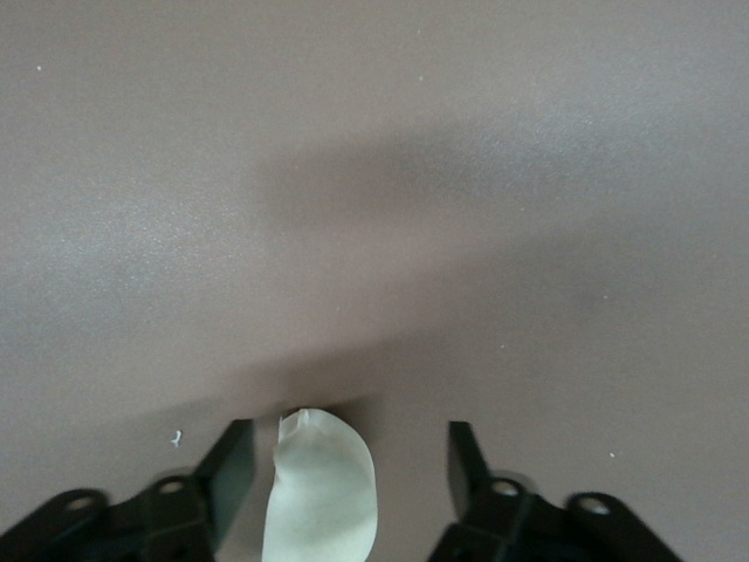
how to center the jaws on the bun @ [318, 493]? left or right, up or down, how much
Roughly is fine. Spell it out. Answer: Left by ten millimetres; down by eight millimetres
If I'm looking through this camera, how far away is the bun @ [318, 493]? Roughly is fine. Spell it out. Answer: One hundred fifty-four millimetres
